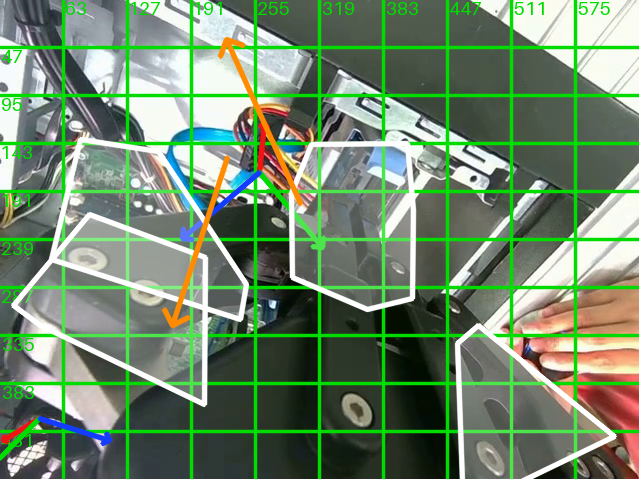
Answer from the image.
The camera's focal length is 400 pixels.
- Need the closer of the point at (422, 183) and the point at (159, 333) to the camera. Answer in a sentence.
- Of the point at (422, 183) and the point at (159, 333), the camera is closer to the point at (159, 333).
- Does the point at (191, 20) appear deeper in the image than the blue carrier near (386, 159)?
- no
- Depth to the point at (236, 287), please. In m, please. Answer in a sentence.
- Measured from the camera, the point at (236, 287) is 0.110 meters away.
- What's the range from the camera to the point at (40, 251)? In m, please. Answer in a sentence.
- The point at (40, 251) appears at a camera distance of 0.065 meters.
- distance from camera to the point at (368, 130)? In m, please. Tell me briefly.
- The point at (368, 130) is at a depth of 0.164 meters.
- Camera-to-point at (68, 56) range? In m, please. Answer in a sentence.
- The camera is separated from the point at (68, 56) by 0.167 meters.
